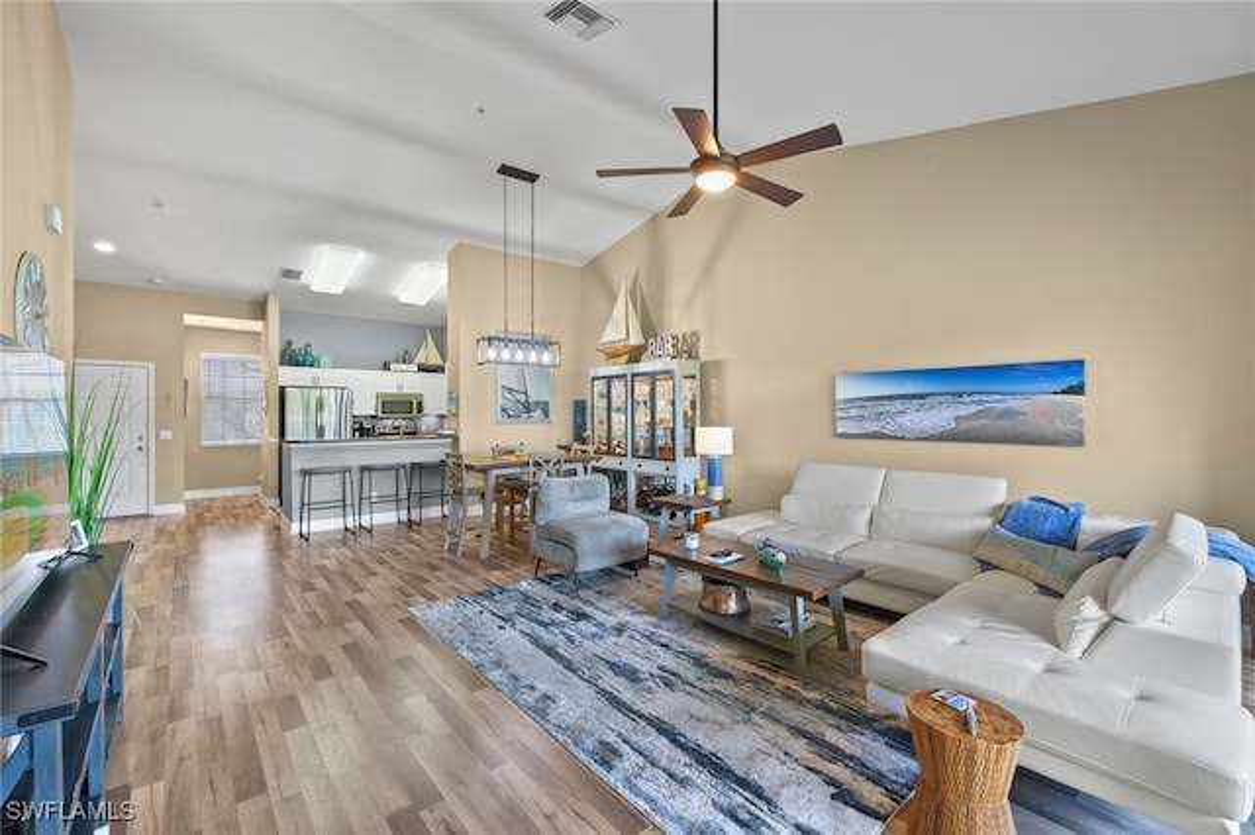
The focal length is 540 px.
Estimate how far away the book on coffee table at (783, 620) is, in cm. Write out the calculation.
Opposite edges: (751, 617), (815, 625)
Real span ≈ 38.4 cm
Span in pixels = √((815 − 751)² + (625 − 617)²) = 64 px
Distance = focal length × real span / span in pixels = 540 × 38.4 / 64 = 324.0 cm
